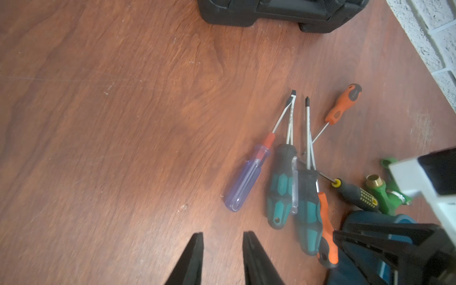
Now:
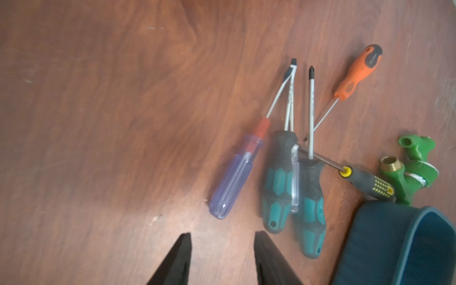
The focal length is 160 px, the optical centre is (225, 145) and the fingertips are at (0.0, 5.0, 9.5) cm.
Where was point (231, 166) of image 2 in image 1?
[244, 169]
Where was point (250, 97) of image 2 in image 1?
[260, 117]
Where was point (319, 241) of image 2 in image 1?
[319, 239]
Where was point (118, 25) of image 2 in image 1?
[170, 59]
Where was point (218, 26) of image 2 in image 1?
[238, 63]
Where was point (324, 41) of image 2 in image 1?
[316, 78]
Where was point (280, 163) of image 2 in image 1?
[283, 170]
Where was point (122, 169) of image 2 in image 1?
[161, 164]
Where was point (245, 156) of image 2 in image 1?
[256, 162]
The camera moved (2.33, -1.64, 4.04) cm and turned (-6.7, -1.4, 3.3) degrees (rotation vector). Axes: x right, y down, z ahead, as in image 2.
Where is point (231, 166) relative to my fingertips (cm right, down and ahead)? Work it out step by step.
Match in image 1: (244, 169)
Lens distortion: small
With the camera's turn undone = (244, 169) rotated by (6.7, 1.4, -3.3) degrees = (249, 149)
Shift in x = 249 − 231 = 18 px
Pixels from centre = 249 − 225 = 24 px
Depth = (focal length × move right − pixels from centre × move ahead) / shift = (160 × 2.33 − 24 × 4.04) / 18 = (372.8 − 96.96) / 18 = 275.84 / 18 = 15.3 cm
Right of the camera = (x − centre x) × depth / focal length = (231 − 225) × 15.3 / 160 = 0.6 cm
Down from the camera = (y − centre y) × depth / focal length = (166 − 145) × 15.3 / 160 = 2.0 cm
From the fingertips = (right, down, depth) − fingertips = (0.6, 2.0, 15.3) − (0.0, 5.0, 9.5) = (0.6, -3.0, 5.8) cm
Would closing now pinch that exact spot? no
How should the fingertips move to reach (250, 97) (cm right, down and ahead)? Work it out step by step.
Match in image 1: (260, 117)
Lens distortion: small
With the camera's turn undone = (260, 117) rotated by (6.7, 1.4, -3.3) degrees = (263, 95)
Shift in x = 263 − 250 = 13 px
Pixels from centre = 263 − 225 = 38 px
Depth = (focal length × move right − pixels from centre × move ahead) / shift = (160 × 2.33 − 38 × 4.04) / 13 = (372.8 − 153.52) / 13 = 219.28 / 13 = 16.9 cm
Right of the camera ≈ 2.7 cm
Down from the camera ≈ -4.7 cm
From the fingertips = (right, down, depth) − fingertips = (2.7, -4.7, 16.9) − (0.0, 5.0, 9.5) = (2.7, -9.7, 7.4) cm
Would closing now pinch that exact spot? no
